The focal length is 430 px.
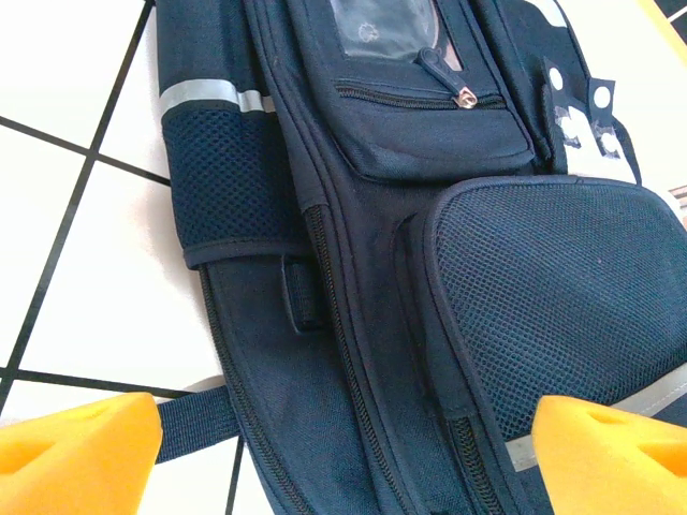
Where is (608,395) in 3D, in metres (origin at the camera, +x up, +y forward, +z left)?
(-0.049, 0.152, -0.096)

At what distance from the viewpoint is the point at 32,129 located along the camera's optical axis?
0.609 ft

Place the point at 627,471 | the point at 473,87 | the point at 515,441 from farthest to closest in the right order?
the point at 473,87
the point at 515,441
the point at 627,471

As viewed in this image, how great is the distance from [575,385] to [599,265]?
0.062 metres

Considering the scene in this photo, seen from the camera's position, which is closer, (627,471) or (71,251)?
(627,471)

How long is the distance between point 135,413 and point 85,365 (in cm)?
11.4

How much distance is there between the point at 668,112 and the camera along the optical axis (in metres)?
0.571

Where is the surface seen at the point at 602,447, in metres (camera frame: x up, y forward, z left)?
(-0.031, 0.070, -0.044)

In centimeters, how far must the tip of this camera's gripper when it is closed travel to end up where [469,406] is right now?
6.2

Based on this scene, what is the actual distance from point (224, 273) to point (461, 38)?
19.9 centimetres

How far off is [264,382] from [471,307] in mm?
89

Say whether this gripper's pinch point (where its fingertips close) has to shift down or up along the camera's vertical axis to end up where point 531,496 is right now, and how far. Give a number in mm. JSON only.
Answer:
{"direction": "down", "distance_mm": 44}

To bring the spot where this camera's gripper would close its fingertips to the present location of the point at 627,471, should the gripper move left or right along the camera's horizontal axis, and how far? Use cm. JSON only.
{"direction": "right", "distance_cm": 4.3}

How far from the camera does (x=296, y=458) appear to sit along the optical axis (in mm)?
171

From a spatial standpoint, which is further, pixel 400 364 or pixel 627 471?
pixel 400 364

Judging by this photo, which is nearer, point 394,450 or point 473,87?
point 394,450

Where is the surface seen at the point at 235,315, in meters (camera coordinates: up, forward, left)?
(-0.024, 0.179, 0.045)

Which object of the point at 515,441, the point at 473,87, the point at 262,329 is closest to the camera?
the point at 515,441

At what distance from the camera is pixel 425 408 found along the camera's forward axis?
151 mm

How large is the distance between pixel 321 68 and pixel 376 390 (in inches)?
5.53

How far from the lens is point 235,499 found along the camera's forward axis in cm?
20.0

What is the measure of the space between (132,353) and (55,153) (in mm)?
96

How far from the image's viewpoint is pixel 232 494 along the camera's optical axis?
0.199 metres

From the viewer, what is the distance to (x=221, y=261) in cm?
18.1

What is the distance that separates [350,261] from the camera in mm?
165

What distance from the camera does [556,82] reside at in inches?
10.49

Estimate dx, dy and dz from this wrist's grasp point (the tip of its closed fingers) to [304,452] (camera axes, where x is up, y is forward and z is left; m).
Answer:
(-0.044, 0.078, 0.017)
